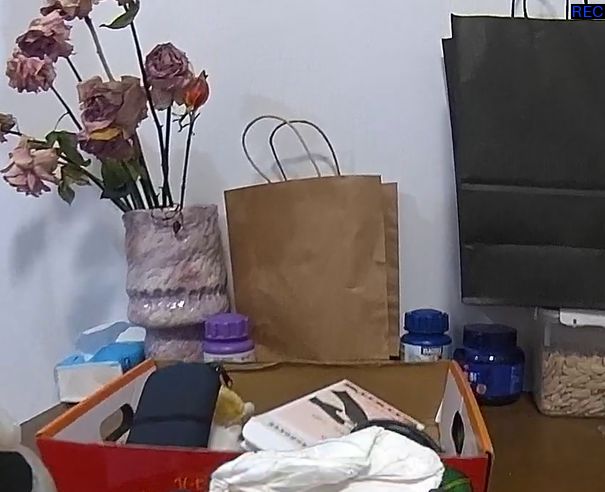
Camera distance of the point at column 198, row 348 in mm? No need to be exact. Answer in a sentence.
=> It's roughly 656 mm from the lens.
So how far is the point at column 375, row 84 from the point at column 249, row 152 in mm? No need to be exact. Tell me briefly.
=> Roughly 189 mm.
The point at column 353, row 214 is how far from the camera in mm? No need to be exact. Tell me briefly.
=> Roughly 621 mm.
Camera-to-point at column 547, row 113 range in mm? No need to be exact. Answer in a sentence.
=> I'd estimate 519 mm.
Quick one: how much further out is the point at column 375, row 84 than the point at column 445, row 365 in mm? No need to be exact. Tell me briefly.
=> 158 mm behind.
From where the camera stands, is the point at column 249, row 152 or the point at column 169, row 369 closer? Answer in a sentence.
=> The point at column 169, row 369 is closer to the camera.
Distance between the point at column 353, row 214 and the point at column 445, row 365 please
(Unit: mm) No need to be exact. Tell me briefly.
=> ~204 mm
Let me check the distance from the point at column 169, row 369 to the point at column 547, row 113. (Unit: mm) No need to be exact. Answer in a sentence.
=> It comes to 456 mm.
